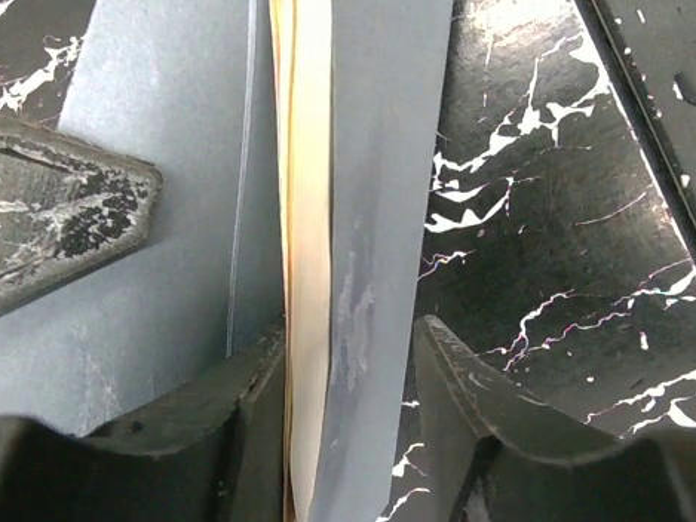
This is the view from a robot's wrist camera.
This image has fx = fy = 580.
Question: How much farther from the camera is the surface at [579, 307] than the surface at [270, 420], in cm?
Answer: 11.5 centimetres

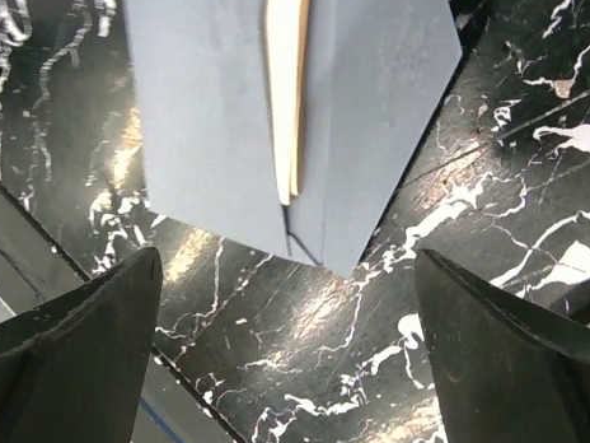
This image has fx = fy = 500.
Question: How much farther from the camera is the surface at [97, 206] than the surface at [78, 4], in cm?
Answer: 6.8 centimetres

